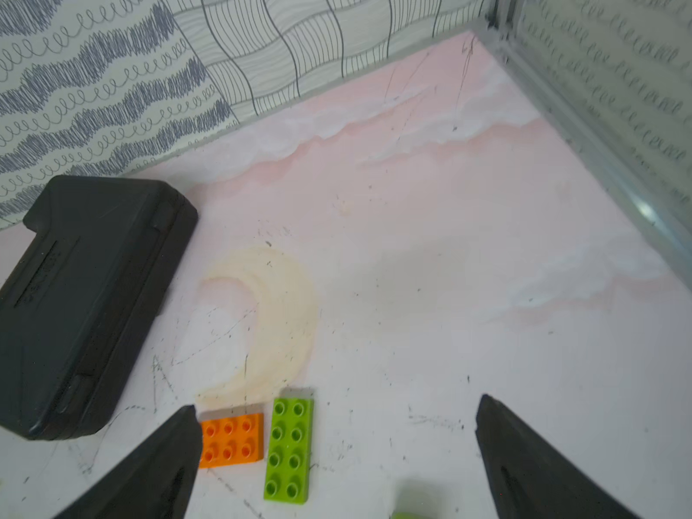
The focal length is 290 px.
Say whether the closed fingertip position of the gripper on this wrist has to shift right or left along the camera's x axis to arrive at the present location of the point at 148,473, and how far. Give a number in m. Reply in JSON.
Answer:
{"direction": "left", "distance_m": 0.045}

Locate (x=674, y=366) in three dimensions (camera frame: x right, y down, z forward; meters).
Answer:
(0.218, 0.066, 0.202)

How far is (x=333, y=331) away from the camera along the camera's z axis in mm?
260

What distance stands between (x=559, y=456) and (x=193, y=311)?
1.014 feet

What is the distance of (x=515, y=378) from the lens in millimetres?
218

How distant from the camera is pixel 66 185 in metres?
0.32

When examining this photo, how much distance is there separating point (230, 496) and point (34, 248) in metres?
0.31

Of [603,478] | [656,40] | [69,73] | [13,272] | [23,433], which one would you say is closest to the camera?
[603,478]

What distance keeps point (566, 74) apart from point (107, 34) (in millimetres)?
526

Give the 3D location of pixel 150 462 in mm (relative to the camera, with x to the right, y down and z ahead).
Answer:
(-48, 47, 71)

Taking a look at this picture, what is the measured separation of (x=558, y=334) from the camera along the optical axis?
0.22m

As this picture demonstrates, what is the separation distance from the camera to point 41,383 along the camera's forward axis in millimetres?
226

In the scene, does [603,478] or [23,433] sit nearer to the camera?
[603,478]

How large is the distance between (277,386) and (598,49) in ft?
1.47

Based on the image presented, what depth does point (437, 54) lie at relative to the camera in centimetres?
37.0

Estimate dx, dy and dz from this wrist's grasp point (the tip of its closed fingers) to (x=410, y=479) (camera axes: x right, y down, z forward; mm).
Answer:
(47, 94, 111)

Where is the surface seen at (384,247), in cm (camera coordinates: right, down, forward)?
(3.7, -1.1, 28.2)

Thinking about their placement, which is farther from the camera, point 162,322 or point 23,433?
point 162,322

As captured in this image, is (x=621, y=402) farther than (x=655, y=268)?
No

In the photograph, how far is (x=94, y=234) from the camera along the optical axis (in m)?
0.28

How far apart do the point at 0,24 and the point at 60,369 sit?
0.32m

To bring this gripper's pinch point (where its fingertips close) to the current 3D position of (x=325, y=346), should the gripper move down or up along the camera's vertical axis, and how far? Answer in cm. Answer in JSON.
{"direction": "down", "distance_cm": 2.2}

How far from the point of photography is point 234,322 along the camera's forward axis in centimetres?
28.4

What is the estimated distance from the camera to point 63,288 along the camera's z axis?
0.26m

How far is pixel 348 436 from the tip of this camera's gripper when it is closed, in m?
0.15

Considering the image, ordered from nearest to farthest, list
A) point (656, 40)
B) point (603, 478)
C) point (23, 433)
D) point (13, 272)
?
point (603, 478)
point (23, 433)
point (656, 40)
point (13, 272)

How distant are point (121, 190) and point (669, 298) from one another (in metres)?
0.48
